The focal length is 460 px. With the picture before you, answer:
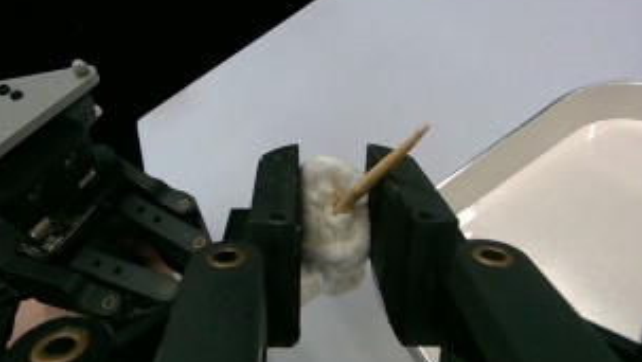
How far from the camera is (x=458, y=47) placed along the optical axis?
0.320 metres

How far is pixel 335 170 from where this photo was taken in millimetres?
96

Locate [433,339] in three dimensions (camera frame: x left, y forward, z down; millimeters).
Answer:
(-19, 81, 27)

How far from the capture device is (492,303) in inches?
2.36

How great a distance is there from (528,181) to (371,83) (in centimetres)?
14.9

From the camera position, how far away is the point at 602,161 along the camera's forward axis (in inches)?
8.34

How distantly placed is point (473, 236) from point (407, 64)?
16.1 cm

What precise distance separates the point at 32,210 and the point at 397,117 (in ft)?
0.697

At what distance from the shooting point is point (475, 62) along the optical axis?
30.1cm

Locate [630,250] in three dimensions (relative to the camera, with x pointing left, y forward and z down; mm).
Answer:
(-117, 182, 26)

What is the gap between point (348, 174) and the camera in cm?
9.6

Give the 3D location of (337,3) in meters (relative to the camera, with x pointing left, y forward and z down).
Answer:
(-0.017, 0.461, -0.182)

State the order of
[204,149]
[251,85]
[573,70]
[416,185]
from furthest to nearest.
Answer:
[251,85] > [204,149] > [573,70] > [416,185]

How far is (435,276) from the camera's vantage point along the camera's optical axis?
75 mm

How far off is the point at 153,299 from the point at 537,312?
14.5cm

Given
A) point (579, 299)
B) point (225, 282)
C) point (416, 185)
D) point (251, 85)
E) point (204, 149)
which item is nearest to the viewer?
point (225, 282)

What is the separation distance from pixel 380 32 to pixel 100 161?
0.263m

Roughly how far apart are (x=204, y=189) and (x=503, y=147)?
8.64 inches

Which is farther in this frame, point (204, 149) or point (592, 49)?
point (204, 149)

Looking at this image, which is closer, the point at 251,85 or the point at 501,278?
the point at 501,278

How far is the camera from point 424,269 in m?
0.075

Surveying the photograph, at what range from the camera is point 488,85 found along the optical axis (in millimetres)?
281

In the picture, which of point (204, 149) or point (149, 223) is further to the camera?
point (204, 149)
